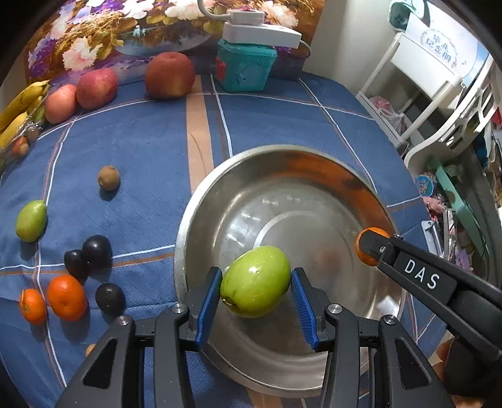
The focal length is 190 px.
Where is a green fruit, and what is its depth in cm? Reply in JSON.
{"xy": [255, 284], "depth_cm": 10.2}
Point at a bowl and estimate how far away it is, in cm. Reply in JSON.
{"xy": [293, 199], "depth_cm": 20.0}
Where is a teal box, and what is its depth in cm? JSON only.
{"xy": [243, 65], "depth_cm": 21.3}
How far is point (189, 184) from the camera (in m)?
0.174
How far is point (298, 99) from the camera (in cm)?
29.3
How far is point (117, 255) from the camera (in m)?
0.136
